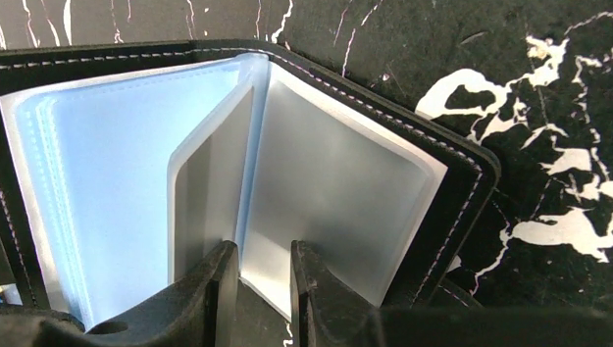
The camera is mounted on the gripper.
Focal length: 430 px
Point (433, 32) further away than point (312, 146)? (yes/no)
No

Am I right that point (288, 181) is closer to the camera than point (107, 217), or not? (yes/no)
No

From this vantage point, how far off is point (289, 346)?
18.3 cm from the camera.

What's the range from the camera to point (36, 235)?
That's 11.7 cm.

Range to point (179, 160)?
It's about 11.4 cm away.

